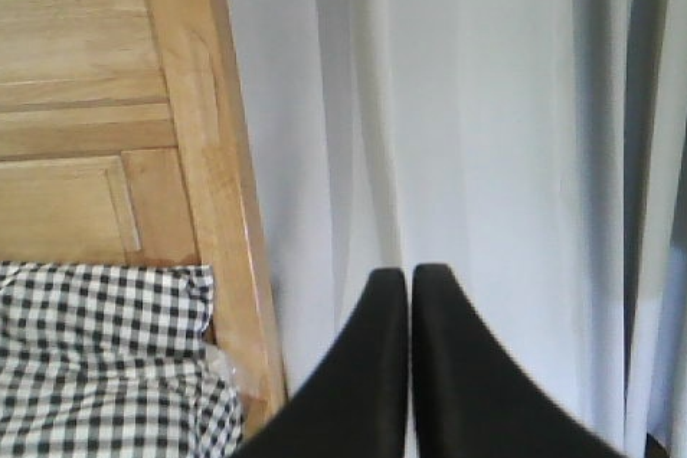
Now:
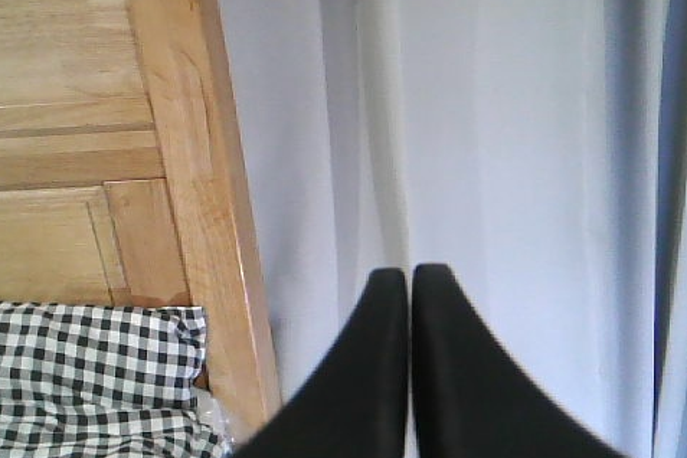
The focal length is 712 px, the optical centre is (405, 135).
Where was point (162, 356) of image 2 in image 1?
[173, 310]
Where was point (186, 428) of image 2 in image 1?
[196, 373]
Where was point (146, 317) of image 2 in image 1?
[159, 275]
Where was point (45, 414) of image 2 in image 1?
[69, 360]
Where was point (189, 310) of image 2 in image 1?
[198, 269]
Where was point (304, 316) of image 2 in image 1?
[302, 279]
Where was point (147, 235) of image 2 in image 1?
[160, 200]
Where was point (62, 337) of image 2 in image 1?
[83, 293]
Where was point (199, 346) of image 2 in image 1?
[207, 302]
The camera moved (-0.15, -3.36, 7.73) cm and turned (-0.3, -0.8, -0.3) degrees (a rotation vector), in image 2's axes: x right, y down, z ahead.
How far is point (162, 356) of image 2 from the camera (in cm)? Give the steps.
Same point in image 1: (173, 310)
Lens distortion: small
Without the rotation = (173, 310) rotated by (0.3, 0.8, 0.3) degrees = (183, 304)
Parallax in y = 304 - 356 = -52 px
Pixels from centre = 304 - 135 = 169 px
Depth = (focal length · move down - pixels from centre · move ahead) / parallax = (712 · (-3.36) - 169 · 7.73) / (-52) = (-2392.32 - 1306.37) / (-52) = -3698.69 / (-52) = 71.1 cm
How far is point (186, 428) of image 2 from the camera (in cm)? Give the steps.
Same point in image 1: (196, 373)
Lens distortion: small
Without the rotation = (196, 373) rotated by (0.3, 0.8, 0.3) degrees = (206, 367)
Parallax in y = 367 - 428 = -61 px
Pixels from centre = 367 - 135 = 232 px
Depth = (focal length · move down - pixels from centre · move ahead) / parallax = (712 · (-3.36) - 232 · 7.73) / (-61) = (-2392.32 - 1793.36) / (-61) = -4185.68 / (-61) = 68.6 cm
